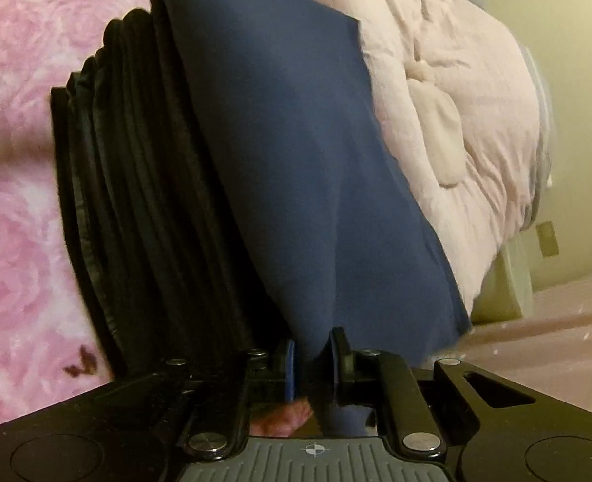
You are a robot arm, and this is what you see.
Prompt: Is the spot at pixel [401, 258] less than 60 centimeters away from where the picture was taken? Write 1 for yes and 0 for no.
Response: 1

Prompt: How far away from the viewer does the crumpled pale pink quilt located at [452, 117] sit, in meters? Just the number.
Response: 0.755

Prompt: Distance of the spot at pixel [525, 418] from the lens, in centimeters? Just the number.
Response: 5.6

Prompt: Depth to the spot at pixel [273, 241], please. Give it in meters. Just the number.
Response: 0.144

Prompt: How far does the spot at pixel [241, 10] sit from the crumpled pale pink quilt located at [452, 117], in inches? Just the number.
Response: 28.5

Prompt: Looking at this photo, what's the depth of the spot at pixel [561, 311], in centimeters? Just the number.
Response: 103.0

